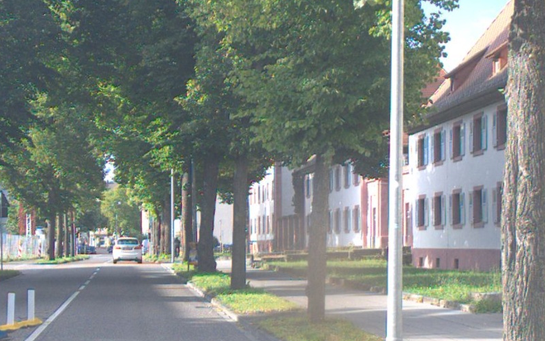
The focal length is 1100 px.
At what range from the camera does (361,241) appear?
2860 inches

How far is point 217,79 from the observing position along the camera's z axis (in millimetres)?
27863

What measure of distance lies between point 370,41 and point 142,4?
19990 mm

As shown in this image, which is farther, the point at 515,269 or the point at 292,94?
the point at 292,94

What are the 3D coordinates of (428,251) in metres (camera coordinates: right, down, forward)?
(7.89, 3.95, 56.26)

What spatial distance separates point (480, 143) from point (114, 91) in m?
16.3

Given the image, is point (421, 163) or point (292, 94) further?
point (421, 163)

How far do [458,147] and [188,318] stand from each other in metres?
33.4

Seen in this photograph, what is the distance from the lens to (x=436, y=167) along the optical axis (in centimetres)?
5518

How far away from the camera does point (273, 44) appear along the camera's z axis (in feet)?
57.0

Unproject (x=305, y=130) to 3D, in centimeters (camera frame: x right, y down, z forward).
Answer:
(53, -60, 1791)

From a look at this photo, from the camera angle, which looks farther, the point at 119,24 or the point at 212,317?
the point at 119,24

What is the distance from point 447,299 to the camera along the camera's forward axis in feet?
73.4

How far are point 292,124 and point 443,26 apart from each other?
8.71ft

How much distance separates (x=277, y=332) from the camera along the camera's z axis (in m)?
16.9

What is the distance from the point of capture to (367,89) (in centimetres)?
1683

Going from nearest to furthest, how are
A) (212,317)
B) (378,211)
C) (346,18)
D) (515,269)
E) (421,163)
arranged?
(515,269), (346,18), (212,317), (421,163), (378,211)

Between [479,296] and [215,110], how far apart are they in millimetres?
9432

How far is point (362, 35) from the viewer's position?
16506 mm

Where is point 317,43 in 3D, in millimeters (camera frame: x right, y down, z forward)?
(671, -1824, 16836)

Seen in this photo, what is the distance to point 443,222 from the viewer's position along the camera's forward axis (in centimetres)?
5398

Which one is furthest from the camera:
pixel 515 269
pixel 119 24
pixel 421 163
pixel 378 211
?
pixel 378 211

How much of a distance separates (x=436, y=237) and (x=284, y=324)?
38.5m
